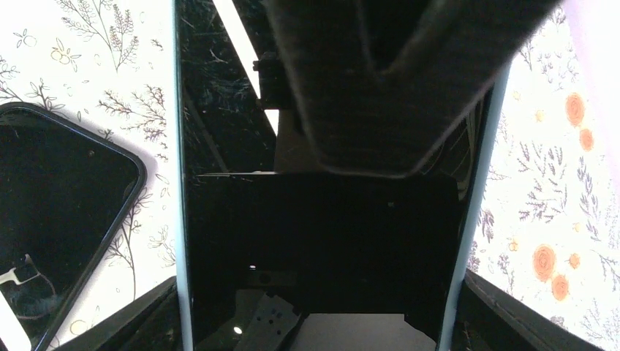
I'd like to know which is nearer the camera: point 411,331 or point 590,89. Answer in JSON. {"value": "point 411,331"}
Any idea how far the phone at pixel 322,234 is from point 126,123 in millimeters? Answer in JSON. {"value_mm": 159}
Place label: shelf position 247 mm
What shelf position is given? The shelf position given is 247 mm.
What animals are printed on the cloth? No animals; it's a plant print.
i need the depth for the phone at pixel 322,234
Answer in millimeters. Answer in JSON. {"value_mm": 79}
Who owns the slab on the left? Can't tell from a photo.
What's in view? Two glossy black phone-like slabs, a plant-patterned cloth and dark gripper parts.
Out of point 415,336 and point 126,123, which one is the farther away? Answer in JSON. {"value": "point 126,123"}
